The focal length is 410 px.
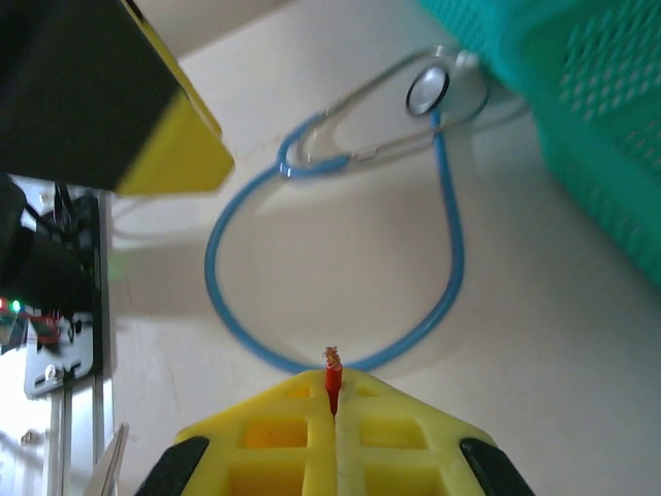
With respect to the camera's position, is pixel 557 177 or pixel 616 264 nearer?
pixel 616 264

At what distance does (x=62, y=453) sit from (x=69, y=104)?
32.1 cm

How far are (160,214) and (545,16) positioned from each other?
13.56 inches

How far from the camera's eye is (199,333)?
323 millimetres

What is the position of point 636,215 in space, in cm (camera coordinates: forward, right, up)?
(16.7, 12.8, 1.4)

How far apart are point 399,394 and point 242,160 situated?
1.131 ft

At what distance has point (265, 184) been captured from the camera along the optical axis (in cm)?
37.0

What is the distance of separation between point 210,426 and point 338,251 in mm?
254

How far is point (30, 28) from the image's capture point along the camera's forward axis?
9.4 cm

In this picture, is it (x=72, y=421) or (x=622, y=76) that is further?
(x=72, y=421)

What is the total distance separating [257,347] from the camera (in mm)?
300

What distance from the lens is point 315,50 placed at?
17.00 inches

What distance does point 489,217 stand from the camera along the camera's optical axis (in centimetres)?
29.5

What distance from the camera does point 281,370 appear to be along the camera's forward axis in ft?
0.951

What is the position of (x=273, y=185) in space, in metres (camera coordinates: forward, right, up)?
(0.367, -0.050, 0.056)

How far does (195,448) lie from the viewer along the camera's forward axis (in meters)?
0.062

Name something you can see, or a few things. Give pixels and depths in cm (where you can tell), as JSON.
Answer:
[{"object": "blue stethoscope", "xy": [455, 238], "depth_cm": 29.3}, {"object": "metal disc", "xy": [427, 90], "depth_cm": 34.4}, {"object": "red cable", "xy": [332, 374]}]

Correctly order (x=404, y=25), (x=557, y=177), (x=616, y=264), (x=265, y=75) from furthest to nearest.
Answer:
1. (x=265, y=75)
2. (x=404, y=25)
3. (x=557, y=177)
4. (x=616, y=264)
